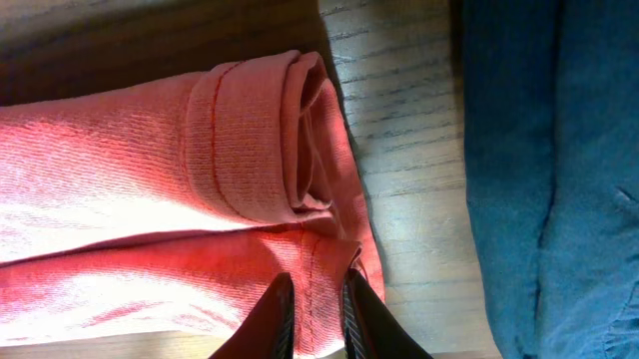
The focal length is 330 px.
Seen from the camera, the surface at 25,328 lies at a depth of 12.5 cm.
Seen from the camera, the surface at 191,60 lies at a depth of 8.0 cm.
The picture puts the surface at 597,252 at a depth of 8.3 cm.
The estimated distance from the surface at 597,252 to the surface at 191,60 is 11.5 cm.
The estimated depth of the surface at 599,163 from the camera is 6.3 cm.
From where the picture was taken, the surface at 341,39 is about 7.6 cm away.
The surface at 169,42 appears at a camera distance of 7.7 cm.
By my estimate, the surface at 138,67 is 8.1 cm from the camera.
